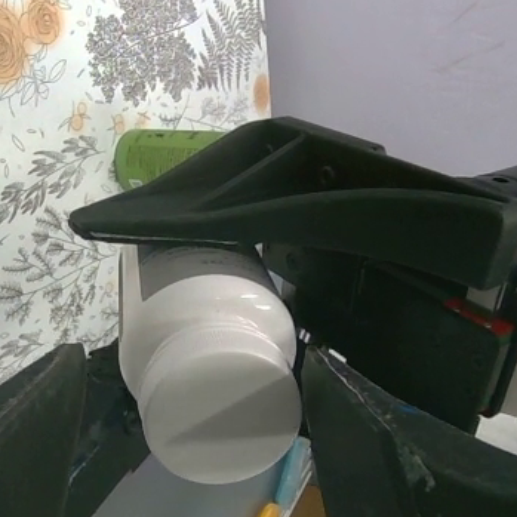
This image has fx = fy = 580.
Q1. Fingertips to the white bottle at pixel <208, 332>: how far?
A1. I estimate 1.4 centimetres.

